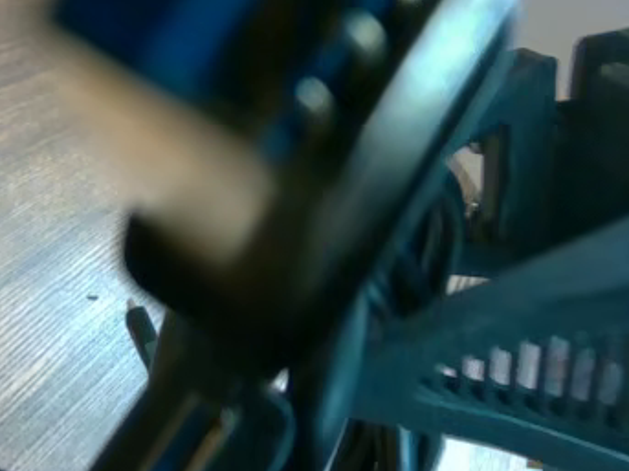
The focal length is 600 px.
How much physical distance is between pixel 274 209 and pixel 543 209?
11.9 cm

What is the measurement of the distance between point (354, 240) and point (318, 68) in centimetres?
2.0

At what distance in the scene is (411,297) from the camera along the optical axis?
0.110 meters

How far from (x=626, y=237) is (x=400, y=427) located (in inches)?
1.91

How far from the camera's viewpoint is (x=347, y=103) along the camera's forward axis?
2.71 inches

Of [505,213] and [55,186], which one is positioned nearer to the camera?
[505,213]

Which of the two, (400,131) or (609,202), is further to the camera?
(609,202)

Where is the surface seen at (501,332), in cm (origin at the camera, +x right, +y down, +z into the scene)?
(3.1, 1.6, 10.8)

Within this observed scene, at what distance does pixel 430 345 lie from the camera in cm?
10.7

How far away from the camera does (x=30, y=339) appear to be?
289 mm

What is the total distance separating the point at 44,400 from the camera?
0.284 m

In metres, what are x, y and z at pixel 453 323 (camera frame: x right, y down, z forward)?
(0.023, 0.015, 0.108)

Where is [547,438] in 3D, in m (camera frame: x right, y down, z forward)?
(0.041, 0.036, 0.116)

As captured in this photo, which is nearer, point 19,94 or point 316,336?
point 316,336

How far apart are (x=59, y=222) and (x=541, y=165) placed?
0.260 meters

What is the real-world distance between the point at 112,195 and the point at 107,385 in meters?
0.120

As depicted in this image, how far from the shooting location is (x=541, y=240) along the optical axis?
170 millimetres

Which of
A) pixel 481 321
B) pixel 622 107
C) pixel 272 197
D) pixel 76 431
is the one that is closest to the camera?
pixel 272 197

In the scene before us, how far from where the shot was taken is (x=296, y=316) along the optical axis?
0.073 meters

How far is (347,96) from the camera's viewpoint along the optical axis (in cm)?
6.9

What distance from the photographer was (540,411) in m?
0.116

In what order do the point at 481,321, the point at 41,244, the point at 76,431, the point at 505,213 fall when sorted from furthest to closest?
the point at 41,244 → the point at 76,431 → the point at 505,213 → the point at 481,321
